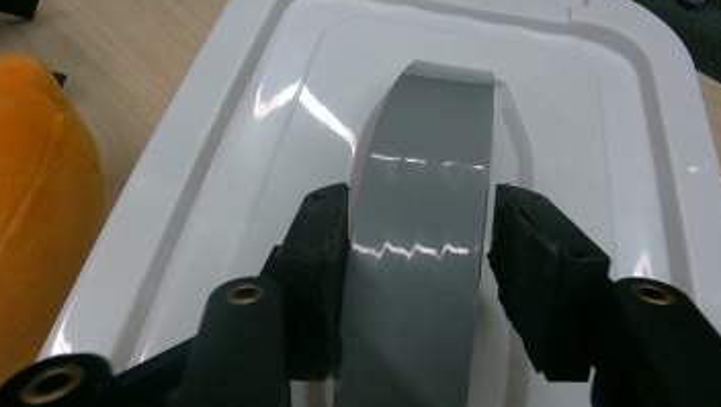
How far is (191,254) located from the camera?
0.127 metres

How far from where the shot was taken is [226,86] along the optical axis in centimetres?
14.4

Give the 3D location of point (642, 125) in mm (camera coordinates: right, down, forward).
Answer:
(99, -27, 150)

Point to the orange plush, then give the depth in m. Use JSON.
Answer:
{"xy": [13, 199], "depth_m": 0.167}

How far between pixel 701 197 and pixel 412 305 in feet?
0.350

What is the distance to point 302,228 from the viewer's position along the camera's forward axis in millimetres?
81

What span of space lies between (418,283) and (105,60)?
31.8cm

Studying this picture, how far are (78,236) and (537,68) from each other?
0.195 meters

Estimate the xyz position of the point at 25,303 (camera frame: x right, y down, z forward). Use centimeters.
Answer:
(-12.4, 3.7, 17.1)

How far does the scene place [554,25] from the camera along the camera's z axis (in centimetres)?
16.2

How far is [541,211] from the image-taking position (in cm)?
8.5

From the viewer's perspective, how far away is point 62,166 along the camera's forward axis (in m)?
0.185

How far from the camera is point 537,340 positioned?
77mm

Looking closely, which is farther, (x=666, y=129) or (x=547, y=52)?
(x=547, y=52)

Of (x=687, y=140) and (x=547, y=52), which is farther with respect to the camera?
(x=547, y=52)

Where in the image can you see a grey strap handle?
[425, 150]

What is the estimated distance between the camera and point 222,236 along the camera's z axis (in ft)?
0.426

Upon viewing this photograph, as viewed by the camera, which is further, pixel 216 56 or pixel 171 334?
pixel 216 56

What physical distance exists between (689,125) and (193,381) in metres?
0.163
